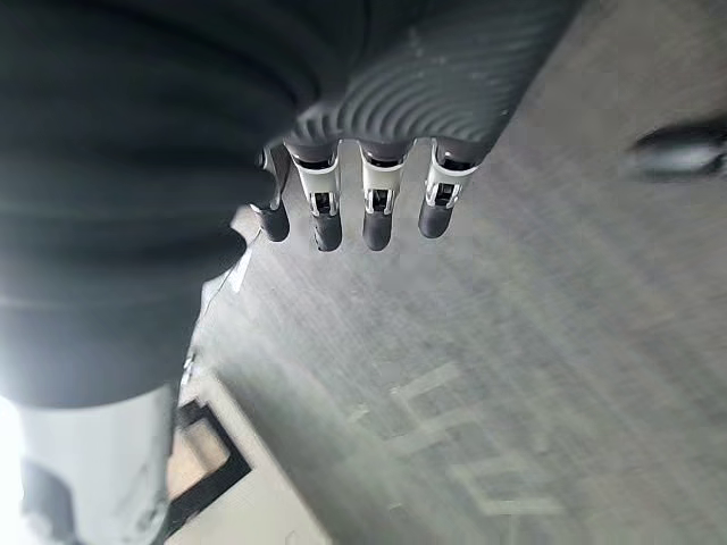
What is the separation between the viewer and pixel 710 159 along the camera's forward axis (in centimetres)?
45.2

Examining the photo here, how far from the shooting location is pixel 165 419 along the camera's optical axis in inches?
2.73

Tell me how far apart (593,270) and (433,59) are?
0.662 m

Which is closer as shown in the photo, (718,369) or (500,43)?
(500,43)

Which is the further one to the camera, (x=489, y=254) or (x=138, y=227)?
(x=489, y=254)

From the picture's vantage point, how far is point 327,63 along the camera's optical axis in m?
0.063

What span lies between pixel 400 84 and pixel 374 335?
1.027m

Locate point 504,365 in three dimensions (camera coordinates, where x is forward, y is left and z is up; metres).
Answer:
(0.800, -0.353, -0.167)

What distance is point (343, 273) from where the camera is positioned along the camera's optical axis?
105.7cm

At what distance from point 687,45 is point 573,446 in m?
0.725

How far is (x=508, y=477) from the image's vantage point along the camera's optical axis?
944 millimetres

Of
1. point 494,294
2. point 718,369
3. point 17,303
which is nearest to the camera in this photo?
point 17,303

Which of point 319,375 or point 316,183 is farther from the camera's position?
point 319,375

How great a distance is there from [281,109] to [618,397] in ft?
2.688

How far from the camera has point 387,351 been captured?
1.070 m

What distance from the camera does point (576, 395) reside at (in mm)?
715

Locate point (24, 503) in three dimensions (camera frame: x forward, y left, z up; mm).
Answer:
(55, 50, -33)

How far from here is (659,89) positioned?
0.459 m

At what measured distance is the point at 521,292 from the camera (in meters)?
0.703

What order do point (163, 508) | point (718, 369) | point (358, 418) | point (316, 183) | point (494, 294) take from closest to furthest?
point (163, 508) < point (316, 183) < point (718, 369) < point (494, 294) < point (358, 418)

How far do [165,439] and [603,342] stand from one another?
75.3 centimetres

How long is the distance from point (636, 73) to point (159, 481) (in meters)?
0.664

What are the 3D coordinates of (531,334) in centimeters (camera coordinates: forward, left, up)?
(72.7, -37.3, -8.9)
